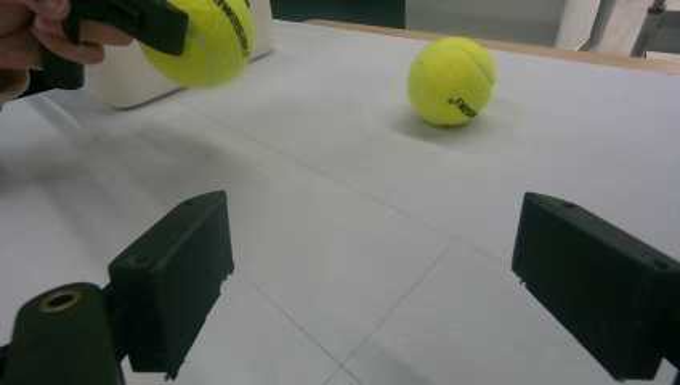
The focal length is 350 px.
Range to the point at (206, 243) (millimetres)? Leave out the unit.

83

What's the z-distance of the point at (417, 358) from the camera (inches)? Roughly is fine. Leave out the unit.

6

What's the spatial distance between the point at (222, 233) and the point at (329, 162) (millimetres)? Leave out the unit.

177

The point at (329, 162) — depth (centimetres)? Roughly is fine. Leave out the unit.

26

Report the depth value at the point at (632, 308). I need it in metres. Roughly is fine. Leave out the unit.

0.06

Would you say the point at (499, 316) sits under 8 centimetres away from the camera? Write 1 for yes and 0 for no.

0

